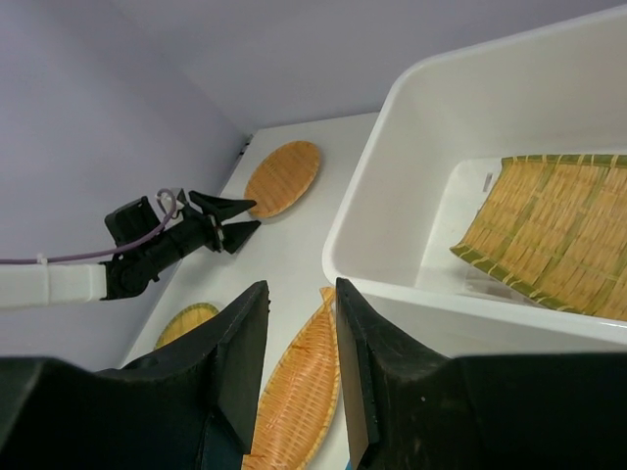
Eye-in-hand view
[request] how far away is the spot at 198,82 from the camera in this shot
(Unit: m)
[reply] About 0.893 m from the camera.
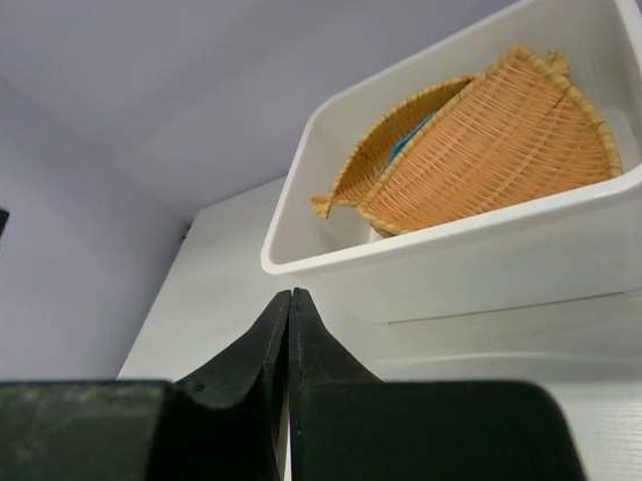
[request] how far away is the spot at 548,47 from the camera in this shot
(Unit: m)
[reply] About 0.467 m from the camera.
